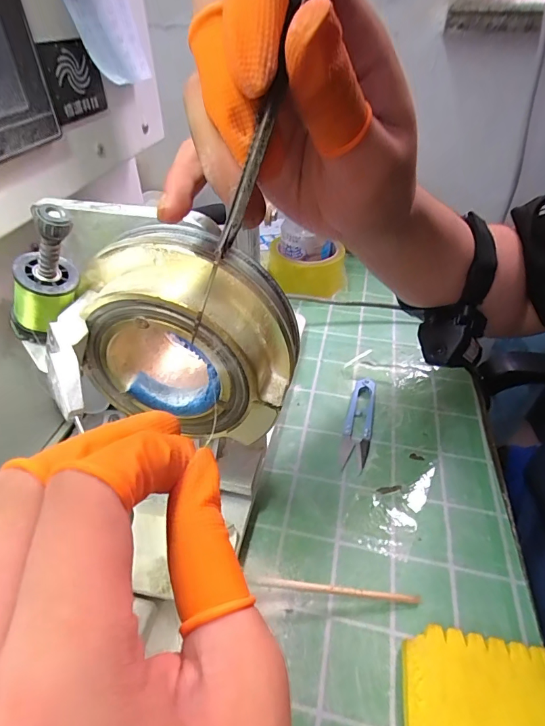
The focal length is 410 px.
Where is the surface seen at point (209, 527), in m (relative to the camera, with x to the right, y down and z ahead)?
(-0.019, 0.051, 0.126)

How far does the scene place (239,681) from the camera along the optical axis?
9.9 cm

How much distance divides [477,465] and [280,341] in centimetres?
23.5

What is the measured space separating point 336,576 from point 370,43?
285mm

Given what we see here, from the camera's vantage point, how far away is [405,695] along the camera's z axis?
0.22 meters

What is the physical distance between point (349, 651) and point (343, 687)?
0.060ft

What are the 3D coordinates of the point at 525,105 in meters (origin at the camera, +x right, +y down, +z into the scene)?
(0.313, -0.319, 0.508)

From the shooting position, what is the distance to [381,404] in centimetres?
38.6

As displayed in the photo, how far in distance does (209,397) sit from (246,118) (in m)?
0.13

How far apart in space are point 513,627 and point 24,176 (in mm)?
390

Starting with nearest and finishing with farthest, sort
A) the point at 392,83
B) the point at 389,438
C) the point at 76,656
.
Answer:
the point at 76,656, the point at 392,83, the point at 389,438

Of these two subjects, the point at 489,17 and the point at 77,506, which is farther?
the point at 489,17

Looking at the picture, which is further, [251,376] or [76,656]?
[251,376]

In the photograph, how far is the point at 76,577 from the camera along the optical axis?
0.09 m

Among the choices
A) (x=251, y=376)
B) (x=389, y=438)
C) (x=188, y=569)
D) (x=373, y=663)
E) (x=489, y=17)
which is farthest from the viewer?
(x=489, y=17)

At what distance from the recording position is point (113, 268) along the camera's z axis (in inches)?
7.74

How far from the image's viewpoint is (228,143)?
5.32 inches

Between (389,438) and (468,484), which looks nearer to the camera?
(468,484)

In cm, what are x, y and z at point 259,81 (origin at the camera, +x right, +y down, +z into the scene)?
(-0.4, -8.1, 11.7)

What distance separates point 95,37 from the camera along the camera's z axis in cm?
24.6

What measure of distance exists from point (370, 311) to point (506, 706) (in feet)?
1.21

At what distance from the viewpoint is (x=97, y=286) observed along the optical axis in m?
0.20

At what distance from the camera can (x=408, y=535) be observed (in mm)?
295
